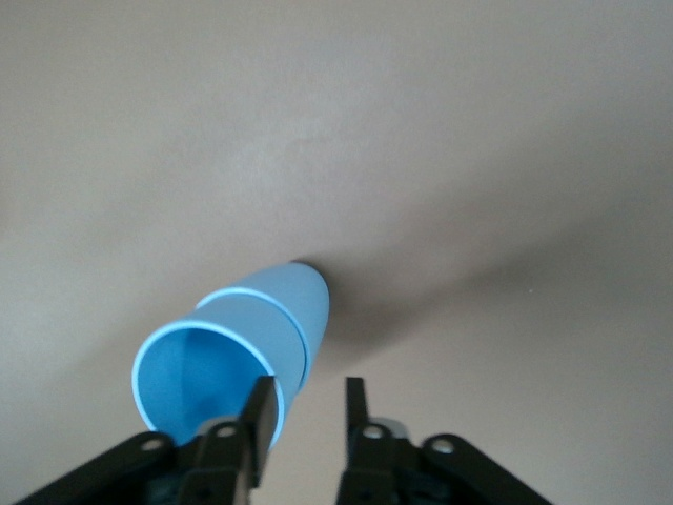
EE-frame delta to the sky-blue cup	left by 1.1 inches, then up by 0.9 inches, then forward by 1.2 inches
